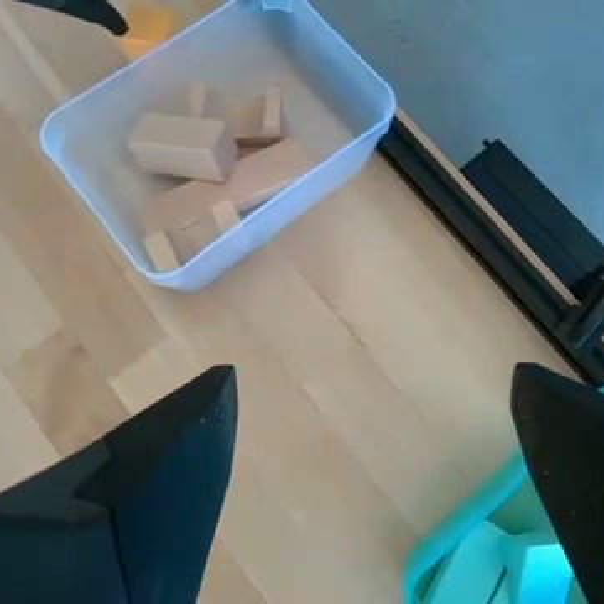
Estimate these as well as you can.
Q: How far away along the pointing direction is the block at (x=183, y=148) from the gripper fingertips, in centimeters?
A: 26.3 cm
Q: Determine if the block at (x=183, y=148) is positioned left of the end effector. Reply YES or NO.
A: YES
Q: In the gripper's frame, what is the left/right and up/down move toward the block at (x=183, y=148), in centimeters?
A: 10.3 cm left, 2.6 cm up
